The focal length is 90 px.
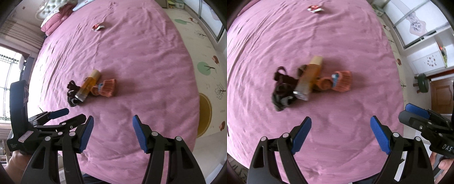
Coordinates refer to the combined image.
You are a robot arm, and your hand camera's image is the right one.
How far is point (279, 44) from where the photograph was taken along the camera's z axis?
207mm

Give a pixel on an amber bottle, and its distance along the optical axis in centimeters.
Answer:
[309,79], 18.2 centimeters

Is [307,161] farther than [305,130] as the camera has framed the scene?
Yes

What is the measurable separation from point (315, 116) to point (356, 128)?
12.3cm

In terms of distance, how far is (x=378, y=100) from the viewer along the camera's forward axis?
273 mm

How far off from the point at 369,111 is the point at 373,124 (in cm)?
16.2

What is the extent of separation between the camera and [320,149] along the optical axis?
21.1 centimetres

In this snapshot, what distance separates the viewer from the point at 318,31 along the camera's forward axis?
9.56 inches

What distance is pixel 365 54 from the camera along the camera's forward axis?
0.280m

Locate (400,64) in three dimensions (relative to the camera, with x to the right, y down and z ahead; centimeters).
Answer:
(93.8, -48.0, 107.0)

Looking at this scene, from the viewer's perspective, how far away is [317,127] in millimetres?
217

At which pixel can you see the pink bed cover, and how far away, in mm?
(354,42), 275 mm

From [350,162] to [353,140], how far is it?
0.088 metres

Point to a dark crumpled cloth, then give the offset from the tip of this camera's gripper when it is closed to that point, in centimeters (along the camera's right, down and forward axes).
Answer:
(282, 90), offset (-12.2, -4.3, 2.3)

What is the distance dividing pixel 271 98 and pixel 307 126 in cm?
18.4

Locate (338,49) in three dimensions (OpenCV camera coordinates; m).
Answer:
(-0.009, -0.145, 0.256)

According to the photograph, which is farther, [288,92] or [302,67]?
[302,67]

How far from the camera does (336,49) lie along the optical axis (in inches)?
10.01

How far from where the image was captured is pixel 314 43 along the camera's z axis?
237 mm

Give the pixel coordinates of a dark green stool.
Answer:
[422,83]

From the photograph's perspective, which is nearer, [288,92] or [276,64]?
[288,92]
